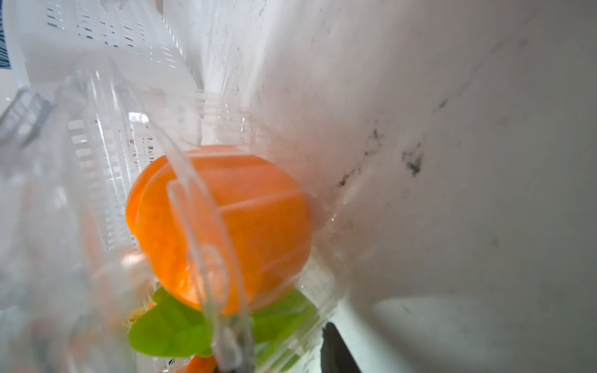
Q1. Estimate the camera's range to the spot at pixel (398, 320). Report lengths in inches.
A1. That's 3.3 in.

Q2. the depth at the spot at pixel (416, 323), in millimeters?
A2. It's 78 mm away.

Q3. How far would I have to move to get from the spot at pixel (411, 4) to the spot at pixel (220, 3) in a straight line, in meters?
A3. It comes to 0.134 m.

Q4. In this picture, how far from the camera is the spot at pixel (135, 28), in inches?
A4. Approximately 8.1 in.

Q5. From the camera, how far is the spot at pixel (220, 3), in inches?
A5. Looks like 6.1 in.

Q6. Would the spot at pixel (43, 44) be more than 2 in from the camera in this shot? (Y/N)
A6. Y.

